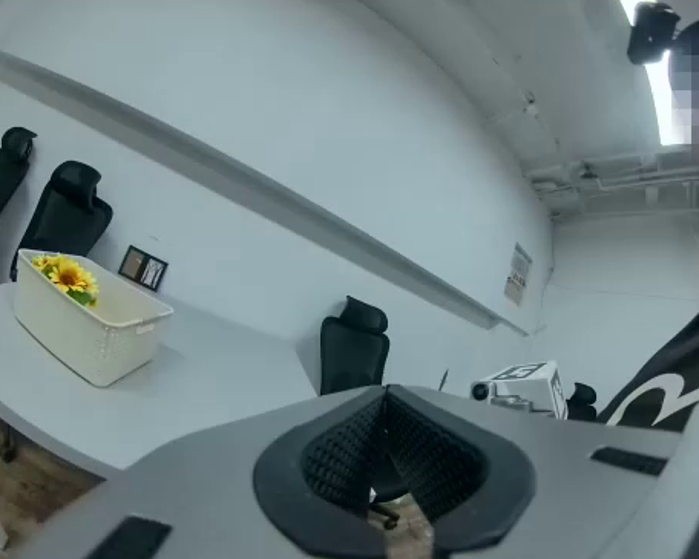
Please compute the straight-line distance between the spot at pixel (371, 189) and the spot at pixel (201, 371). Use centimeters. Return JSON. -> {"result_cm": 110.7}
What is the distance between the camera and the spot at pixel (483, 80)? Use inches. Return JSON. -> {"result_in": 49.4}
